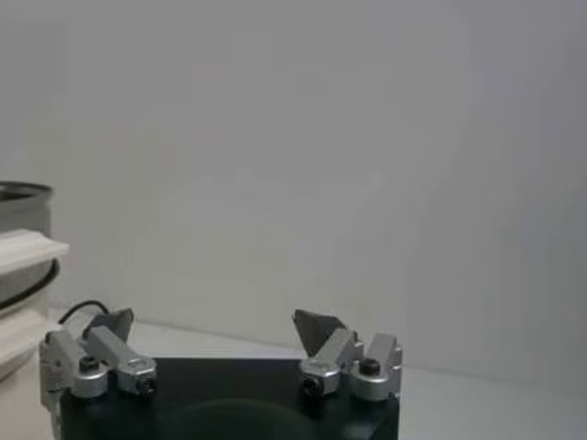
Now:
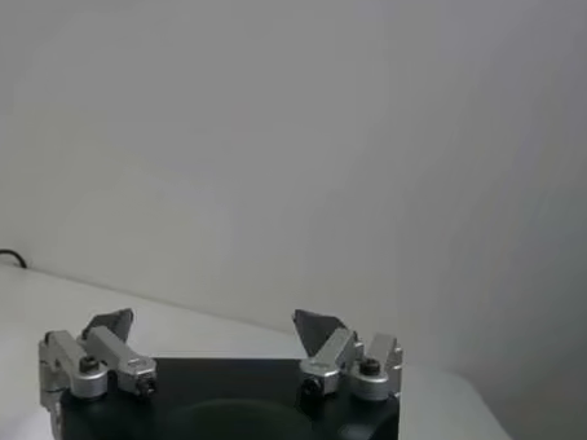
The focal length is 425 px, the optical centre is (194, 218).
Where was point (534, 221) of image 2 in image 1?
out of view
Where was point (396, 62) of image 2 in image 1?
[481, 65]
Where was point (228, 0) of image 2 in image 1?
[288, 29]
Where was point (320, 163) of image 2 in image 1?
[407, 181]
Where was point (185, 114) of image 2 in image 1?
[255, 148]
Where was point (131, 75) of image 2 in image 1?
[196, 116]
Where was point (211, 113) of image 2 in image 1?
[282, 143]
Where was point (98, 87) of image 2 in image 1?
[165, 132]
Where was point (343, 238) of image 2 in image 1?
[443, 258]
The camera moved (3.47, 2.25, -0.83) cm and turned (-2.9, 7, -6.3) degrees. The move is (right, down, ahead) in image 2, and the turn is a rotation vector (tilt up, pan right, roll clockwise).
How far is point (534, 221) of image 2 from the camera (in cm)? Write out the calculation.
Same point in image 1: out of view, so can't triangulate
Estimated depth ≈ 45.8 cm
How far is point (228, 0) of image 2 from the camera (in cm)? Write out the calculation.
Same point in image 1: (288, 29)
Lens distortion: small
Corrected for the turn = (288, 29) rotated by (2.9, -7, 6.3) degrees = (258, 16)
Parallax in x = 258 − 228 = 30 px
Pixels from centre = 258 − 194 = 64 px
Depth = (focal length × move right − pixels from centre × move ahead) / parallax = (425 × 3.47 − 64 × (-0.83)) / 30 = (1474.75 − (-53.12)) / 30 = 1527.87 / 30 = 50.9 cm
